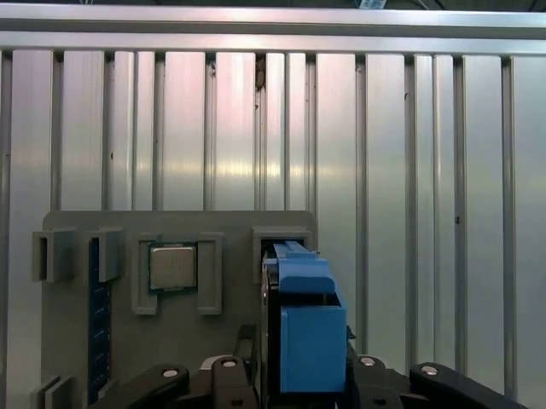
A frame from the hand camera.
How far from the camera would you say the blue carrier located at (307, 324) is?

0.108 m

How far from the camera would you say the memory stick located at (98, 324) is?

0.235 m

How far from the camera would you say the spot at pixel (508, 272) is?

0.269 m

How far from the camera would you say the processor chip located at (173, 266) is?

0.245 m

How far from the camera would you say the spot at pixel (369, 117) is?

0.269 m

